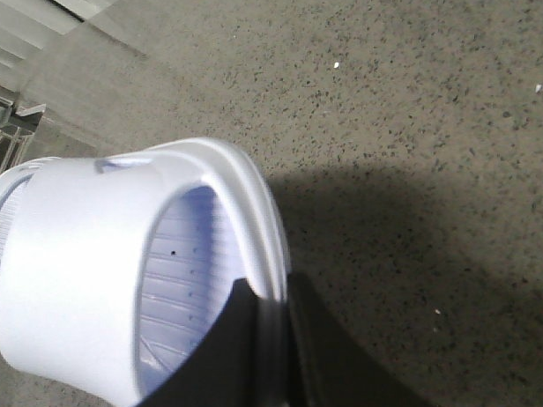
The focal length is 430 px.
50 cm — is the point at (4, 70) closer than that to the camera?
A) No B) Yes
A
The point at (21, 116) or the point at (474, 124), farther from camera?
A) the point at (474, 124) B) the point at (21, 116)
B
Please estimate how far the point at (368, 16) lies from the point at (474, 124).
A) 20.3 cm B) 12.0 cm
B
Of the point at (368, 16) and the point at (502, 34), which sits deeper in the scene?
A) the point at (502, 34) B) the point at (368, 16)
B
